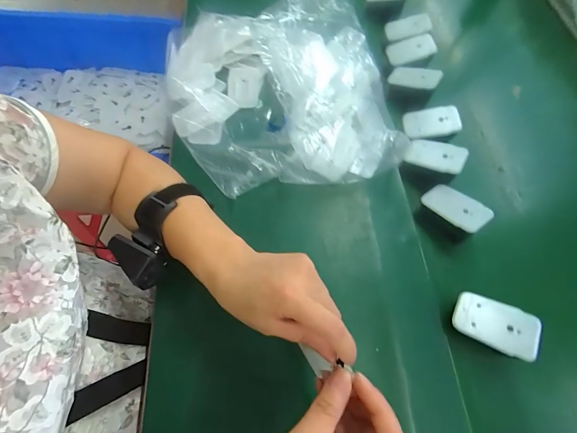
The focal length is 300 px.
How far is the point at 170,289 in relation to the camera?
0.303 metres

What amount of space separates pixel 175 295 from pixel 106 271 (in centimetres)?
15.4

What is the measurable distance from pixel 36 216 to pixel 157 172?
13.7cm

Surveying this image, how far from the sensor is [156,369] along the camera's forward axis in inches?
11.15

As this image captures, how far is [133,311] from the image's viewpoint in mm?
360

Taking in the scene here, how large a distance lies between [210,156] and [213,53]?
0.563 ft

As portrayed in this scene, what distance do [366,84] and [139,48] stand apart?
574mm

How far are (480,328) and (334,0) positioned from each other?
45.0 centimetres

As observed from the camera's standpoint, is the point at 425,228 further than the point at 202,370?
Yes

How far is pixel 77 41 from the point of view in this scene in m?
0.689

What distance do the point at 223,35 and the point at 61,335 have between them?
41.9 cm

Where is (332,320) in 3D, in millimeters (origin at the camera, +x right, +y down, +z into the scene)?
(29, 69, 200)

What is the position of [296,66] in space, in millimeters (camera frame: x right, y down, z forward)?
(12, -210, 418)

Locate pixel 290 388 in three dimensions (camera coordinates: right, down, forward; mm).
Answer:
(2, 168, 293)

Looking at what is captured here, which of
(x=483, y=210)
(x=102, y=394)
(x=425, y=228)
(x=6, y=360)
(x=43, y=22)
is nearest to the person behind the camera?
(x=6, y=360)

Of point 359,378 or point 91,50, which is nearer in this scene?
point 359,378

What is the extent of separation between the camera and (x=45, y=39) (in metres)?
0.675

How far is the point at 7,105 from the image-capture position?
212mm

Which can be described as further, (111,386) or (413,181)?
(413,181)

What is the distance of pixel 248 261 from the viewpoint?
0.246m

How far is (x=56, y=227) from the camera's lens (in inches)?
8.41

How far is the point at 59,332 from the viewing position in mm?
205

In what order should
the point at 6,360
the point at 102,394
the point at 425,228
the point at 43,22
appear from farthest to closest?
1. the point at 43,22
2. the point at 425,228
3. the point at 102,394
4. the point at 6,360
